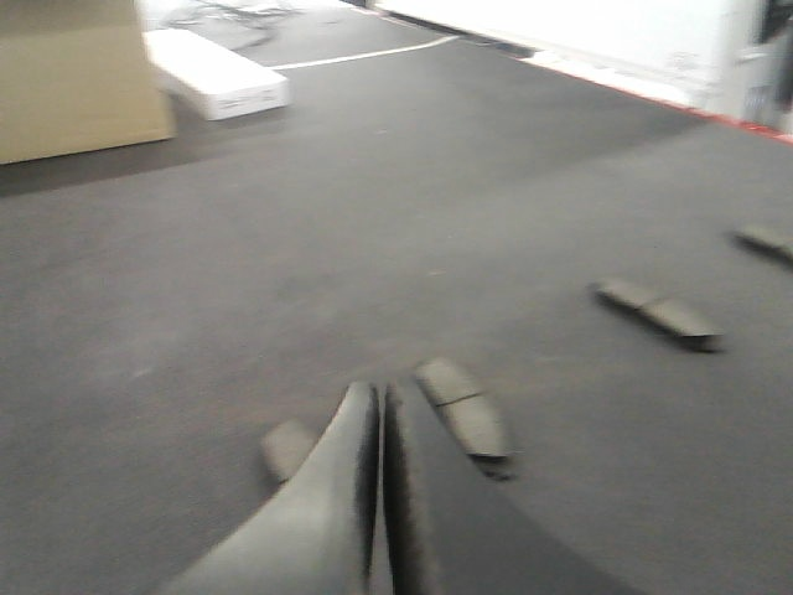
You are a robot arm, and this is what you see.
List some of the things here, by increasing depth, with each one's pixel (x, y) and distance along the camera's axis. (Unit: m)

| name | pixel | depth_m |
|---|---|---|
| gray stone block | [285, 448] | 0.402 |
| gray stone block | [476, 423] | 0.414 |
| gray stone block | [445, 382] | 0.448 |
| gray stone block | [675, 316] | 0.508 |
| gray stone block | [621, 293] | 0.541 |
| gray stone block | [758, 237] | 0.611 |
| cardboard box | [76, 76] | 0.853 |
| white box | [221, 83] | 1.043 |

